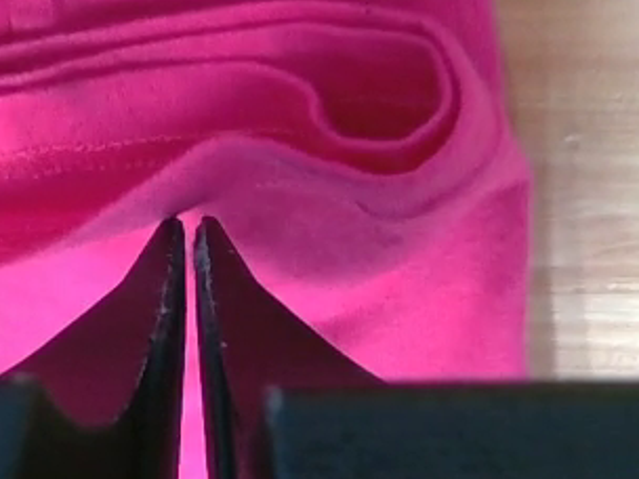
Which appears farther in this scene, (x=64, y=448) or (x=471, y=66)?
(x=471, y=66)

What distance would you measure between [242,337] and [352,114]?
0.047 metres

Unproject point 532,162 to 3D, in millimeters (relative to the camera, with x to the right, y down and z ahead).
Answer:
(35, -13, 142)

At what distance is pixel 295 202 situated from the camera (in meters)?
0.138

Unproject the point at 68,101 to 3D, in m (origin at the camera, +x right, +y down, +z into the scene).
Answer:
(-0.043, -0.023, 0.133)

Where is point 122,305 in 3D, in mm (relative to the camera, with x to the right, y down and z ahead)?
(-25, 9, 104)

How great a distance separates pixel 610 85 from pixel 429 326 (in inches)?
2.23

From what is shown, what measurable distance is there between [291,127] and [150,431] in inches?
2.51

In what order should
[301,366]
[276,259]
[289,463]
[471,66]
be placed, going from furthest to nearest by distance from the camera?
[276,259]
[471,66]
[301,366]
[289,463]

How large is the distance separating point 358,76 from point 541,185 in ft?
0.131

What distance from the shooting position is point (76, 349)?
0.292ft

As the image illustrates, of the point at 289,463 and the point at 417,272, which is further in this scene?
the point at 417,272

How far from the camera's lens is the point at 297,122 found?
128 mm

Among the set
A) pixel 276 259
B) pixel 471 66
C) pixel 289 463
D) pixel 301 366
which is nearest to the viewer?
pixel 289 463

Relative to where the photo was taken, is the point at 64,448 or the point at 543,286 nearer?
the point at 64,448

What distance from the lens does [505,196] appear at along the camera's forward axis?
13.7cm

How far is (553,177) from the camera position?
0.143m

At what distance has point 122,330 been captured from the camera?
9.5cm

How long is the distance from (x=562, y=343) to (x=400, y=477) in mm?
140

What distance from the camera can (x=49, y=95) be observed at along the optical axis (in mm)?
132

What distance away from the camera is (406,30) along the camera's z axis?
118 mm

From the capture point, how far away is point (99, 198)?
14.8cm

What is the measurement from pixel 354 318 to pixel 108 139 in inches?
2.33
